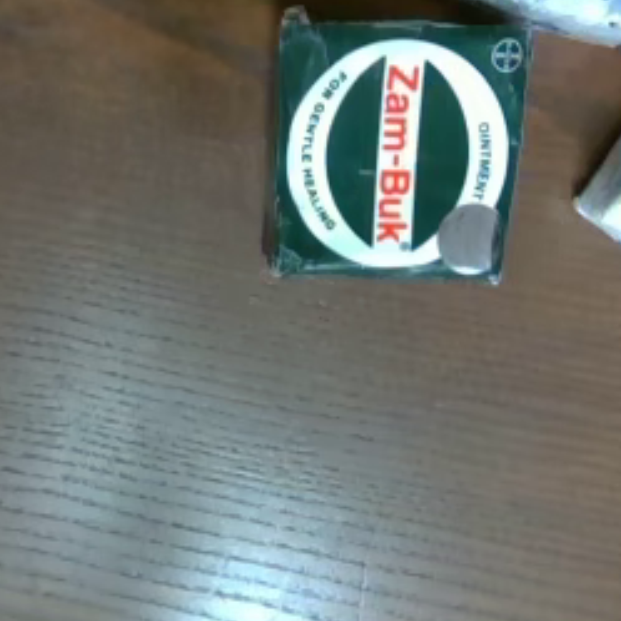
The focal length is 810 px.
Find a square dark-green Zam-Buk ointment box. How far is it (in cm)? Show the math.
Pixel: (400, 133)
Edge pixels: (393, 276), (406, 24)
Size in the image = sqrt((406 - 393)^2 + (276 - 24)^2) = 252 px
Real size: about 6.1 cm
Distance = focal length * real size / size in the image = 810 * 6.1 / 252 = 19.6 cm
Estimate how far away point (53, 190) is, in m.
0.23
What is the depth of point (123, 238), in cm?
23.4
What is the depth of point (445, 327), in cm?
23.8
